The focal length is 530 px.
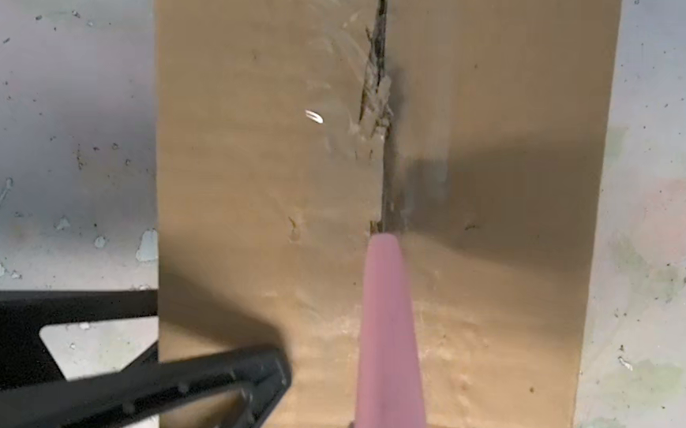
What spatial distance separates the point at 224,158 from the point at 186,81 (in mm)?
22

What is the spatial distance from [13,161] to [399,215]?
0.282 meters

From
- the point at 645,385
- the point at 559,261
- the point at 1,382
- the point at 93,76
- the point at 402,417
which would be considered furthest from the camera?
the point at 93,76

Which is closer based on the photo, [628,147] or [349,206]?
[349,206]

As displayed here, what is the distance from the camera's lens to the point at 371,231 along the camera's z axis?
161 mm

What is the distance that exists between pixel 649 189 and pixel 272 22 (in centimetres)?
25.4

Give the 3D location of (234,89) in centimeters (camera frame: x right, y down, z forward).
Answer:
(-3.0, -3.1, 16.8)

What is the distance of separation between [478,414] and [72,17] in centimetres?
31.7

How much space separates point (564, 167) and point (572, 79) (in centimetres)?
2.3

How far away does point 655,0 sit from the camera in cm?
32.4

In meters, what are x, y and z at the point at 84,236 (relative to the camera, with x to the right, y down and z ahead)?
(-0.154, 0.017, 0.341)

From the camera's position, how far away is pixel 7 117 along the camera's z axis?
13.74 inches

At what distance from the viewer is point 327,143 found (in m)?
0.164

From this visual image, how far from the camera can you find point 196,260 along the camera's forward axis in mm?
167

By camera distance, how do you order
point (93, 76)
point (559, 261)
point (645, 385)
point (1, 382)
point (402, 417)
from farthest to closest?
point (93, 76), point (645, 385), point (1, 382), point (559, 261), point (402, 417)

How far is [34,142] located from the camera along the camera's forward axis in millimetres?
347

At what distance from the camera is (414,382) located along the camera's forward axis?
9.0 centimetres

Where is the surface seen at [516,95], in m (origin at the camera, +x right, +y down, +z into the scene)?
(0.050, -0.030, 0.159)

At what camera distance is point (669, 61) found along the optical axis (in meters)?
0.321

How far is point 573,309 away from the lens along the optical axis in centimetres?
15.3

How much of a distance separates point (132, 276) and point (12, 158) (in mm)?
93

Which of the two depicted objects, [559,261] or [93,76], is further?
[93,76]

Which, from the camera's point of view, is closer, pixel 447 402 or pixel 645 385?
pixel 447 402
